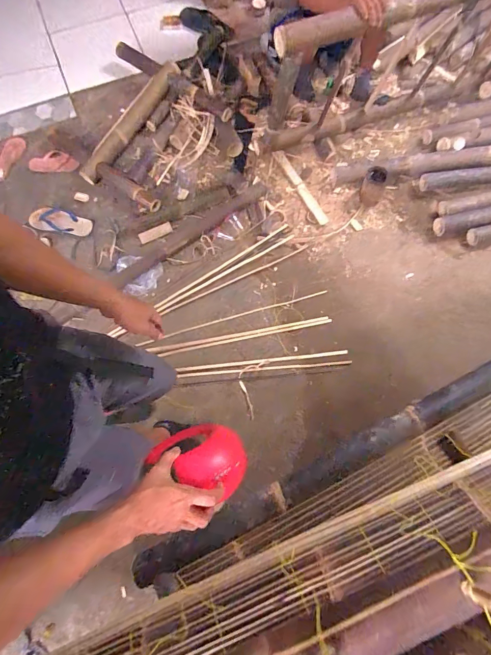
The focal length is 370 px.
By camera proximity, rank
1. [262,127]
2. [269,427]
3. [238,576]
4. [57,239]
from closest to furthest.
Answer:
[238,576], [269,427], [57,239], [262,127]

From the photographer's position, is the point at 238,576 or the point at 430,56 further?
the point at 430,56

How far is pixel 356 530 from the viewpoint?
0.885 m

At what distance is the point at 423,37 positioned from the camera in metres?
1.838

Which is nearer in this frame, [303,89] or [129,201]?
[129,201]

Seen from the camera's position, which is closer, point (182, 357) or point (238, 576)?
point (238, 576)

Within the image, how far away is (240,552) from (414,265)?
134.9 cm

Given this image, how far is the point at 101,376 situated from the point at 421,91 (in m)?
2.091

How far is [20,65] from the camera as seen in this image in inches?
74.73

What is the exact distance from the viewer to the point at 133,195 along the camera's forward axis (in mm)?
1652

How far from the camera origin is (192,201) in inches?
66.61

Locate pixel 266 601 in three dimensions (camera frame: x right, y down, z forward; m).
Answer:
(0.047, 0.611, 0.815)

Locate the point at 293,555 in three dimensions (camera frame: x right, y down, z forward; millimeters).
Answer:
(117, 560, 896)

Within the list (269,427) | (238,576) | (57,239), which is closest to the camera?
(238,576)

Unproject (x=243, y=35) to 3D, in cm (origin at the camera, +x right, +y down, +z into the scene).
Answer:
(-1.0, -156.4, 195.4)

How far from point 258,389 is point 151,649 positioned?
0.849 m

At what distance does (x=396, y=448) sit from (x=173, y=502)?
0.704 metres

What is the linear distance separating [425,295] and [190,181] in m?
1.241

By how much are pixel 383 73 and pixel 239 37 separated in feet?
2.537

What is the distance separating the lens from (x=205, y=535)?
3.389 feet

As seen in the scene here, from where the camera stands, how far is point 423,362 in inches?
59.84

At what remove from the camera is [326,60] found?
1846 mm

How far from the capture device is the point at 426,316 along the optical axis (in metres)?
1.666
